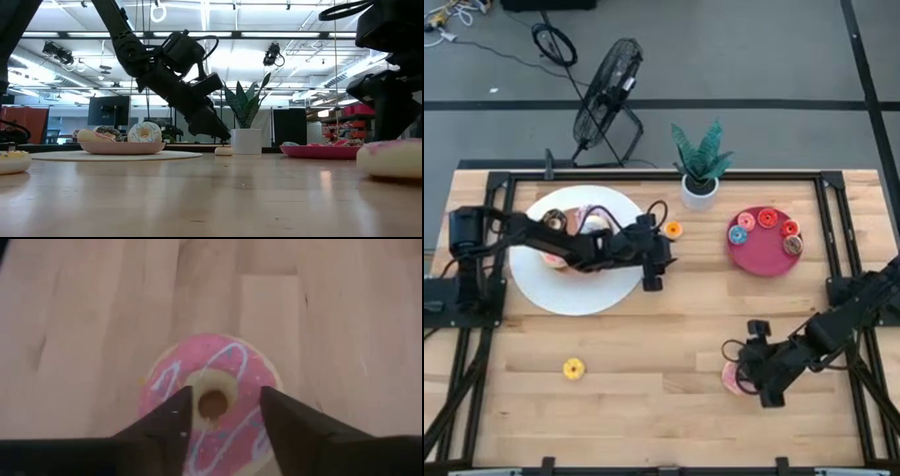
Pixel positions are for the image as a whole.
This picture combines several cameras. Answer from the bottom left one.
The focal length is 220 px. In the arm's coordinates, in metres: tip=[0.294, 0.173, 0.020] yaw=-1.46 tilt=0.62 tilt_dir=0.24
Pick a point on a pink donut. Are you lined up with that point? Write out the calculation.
Pink donut: pixel (210, 400)
Spot straight below the gripper: (230, 396)
Offset right in the picture ≈ -0.011 m
Offset up in the picture ≈ -0.001 m
Picture right, in the arm's axes = (cos(yaw), sin(yaw)) = (cos(-1.46), sin(-1.46)) = (0.111, -0.994)
Picture up, in the arm's axes = (-sin(yaw), cos(yaw)) = (0.994, 0.111)
Move = offset right × picture right + offset up × picture up = -0.011 × (0.111, -0.994) + (-0.001) × (0.994, 0.111) = (-0.002, 0.011) m
New position = tip + move = (0.294, 0.173) + (-0.002, 0.011) = (0.292, 0.184) m
Length of the move = √((-0.002)² + 0.011²) = 0.011 m
Lined up (within 0.02 m)? 0.011 < 0.02, so yes
